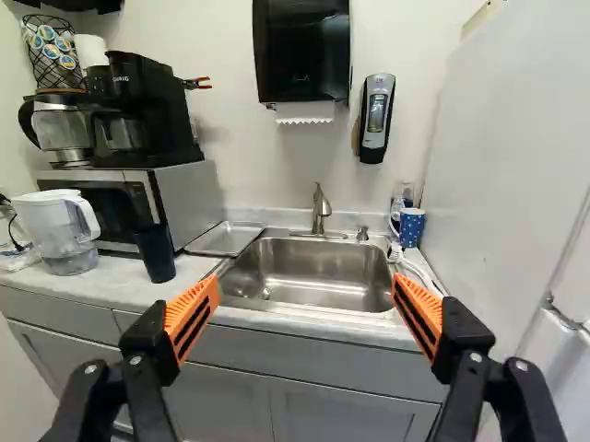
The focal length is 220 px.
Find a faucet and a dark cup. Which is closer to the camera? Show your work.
Faucet: pixel (323, 209), depth ≈ 94.0 cm
Dark cup: pixel (152, 239), depth ≈ 61.7 cm
Compare the depths: 61.7 < 94.0
Closer to the camera: dark cup
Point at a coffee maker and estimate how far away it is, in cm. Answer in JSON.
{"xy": [140, 126], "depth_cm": 77.5}
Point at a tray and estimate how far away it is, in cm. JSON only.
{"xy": [228, 238], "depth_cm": 96.3}
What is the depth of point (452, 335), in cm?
11.0
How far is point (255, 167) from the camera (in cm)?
103.8
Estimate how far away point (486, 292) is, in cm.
44.9
